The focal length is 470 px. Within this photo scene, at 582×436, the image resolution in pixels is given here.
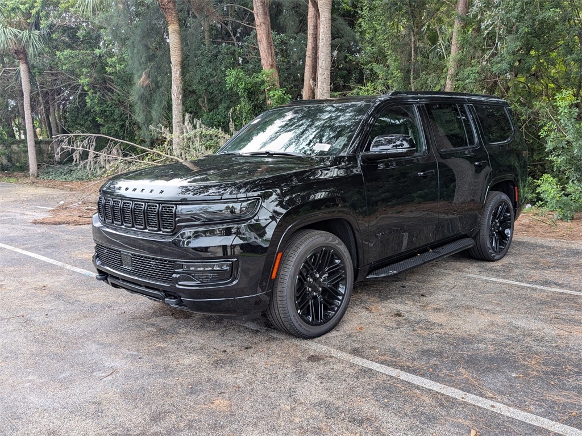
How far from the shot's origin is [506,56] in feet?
34.1

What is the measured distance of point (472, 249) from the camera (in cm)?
609

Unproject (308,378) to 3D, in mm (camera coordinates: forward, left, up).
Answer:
(3295, -125, -1117)

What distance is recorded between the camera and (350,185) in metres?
4.04

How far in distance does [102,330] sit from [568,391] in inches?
145

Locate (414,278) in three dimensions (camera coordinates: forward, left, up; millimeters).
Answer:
(5574, -1455, -713)

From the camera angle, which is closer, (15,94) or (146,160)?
(146,160)

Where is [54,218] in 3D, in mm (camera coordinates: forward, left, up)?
(10430, 5214, -6)

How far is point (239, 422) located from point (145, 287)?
1.42m

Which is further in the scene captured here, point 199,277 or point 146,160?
point 146,160

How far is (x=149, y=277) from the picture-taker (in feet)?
12.0

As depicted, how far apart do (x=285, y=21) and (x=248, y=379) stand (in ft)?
58.4

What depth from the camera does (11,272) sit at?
6.11 metres

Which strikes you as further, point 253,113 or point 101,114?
point 101,114

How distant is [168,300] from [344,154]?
1898 millimetres

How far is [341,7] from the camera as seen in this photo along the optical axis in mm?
18375

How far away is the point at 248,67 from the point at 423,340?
17.1 metres

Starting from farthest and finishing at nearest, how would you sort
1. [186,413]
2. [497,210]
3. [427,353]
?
[497,210], [427,353], [186,413]

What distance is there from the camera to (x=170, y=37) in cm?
1420

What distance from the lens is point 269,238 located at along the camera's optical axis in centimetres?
342

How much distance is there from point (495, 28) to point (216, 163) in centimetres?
937

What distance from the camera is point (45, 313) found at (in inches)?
183

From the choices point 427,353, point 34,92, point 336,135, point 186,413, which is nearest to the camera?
point 186,413
